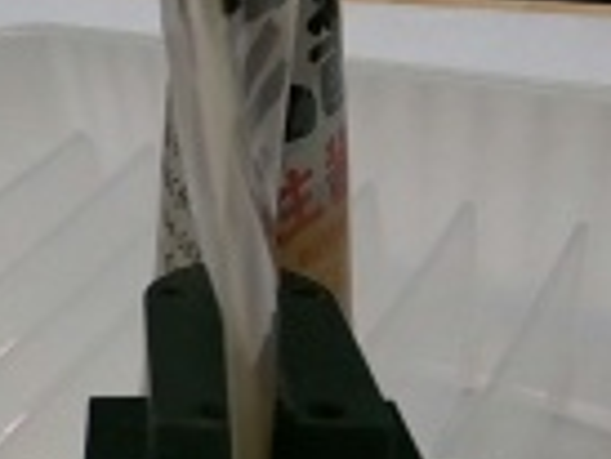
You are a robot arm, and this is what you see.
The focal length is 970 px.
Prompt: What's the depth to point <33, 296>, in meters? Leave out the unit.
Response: 0.252

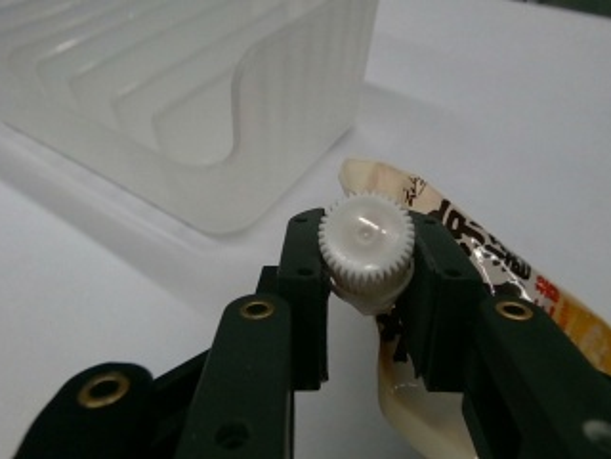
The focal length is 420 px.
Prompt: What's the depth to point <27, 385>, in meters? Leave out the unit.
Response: 0.161

